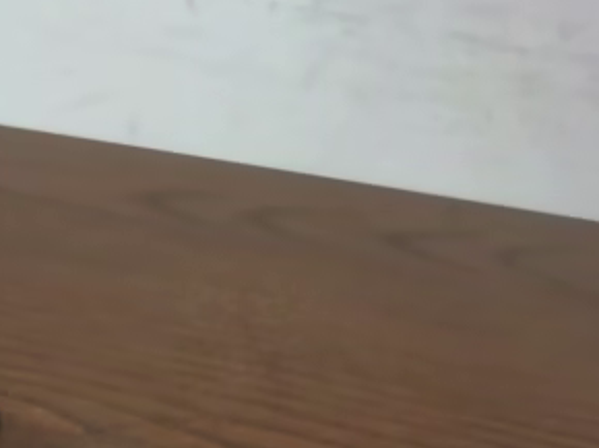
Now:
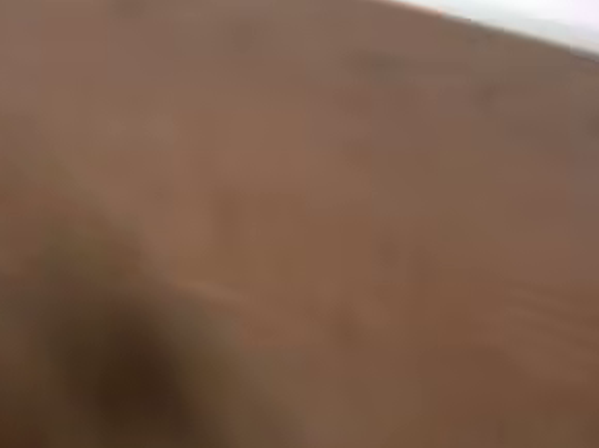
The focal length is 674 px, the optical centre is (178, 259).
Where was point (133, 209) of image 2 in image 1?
[174, 361]
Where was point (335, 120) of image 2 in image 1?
[365, 278]
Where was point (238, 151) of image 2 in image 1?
[274, 307]
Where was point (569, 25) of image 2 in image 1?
[565, 194]
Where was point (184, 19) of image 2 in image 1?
[205, 205]
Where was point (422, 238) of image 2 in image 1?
[480, 376]
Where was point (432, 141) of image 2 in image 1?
[465, 291]
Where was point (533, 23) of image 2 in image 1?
[532, 195]
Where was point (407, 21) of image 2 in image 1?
[414, 199]
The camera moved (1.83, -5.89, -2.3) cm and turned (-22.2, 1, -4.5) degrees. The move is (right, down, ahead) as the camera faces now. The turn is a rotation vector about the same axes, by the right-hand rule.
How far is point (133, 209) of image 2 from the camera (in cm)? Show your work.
In image 1: (174, 361)
Lens distortion: small
With the camera's turn undone = (174, 361) rotated by (22.2, -1, 4.5) degrees = (164, 95)
Disparity in y = 95 - 209 = -114 px
Pixels from centre = 95 - 259 = -164 px
Depth = (focal length * move down - pixels from centre * move ahead) / disparity = (674 * (-5.89) - (-164) * (-2.3)) / (-114) = (-3969.86 - 377.2) / (-114) = -4347.06 / (-114) = 38.1 cm
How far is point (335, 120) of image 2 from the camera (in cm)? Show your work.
In image 1: (365, 278)
Lens distortion: small
With the camera's turn undone = (365, 278) rotated by (22.2, -1, 4.5) degrees = (372, 22)
Disparity in y = 22 - 120 = -98 px
Pixels from centre = 22 - 259 = -237 px
Depth = (focal length * move down - pixels from centre * move ahead) / disparity = (674 * (-5.89) - (-237) * (-2.3)) / (-98) = (-3969.86 - 545.1) / (-98) = -4514.96 / (-98) = 46.1 cm
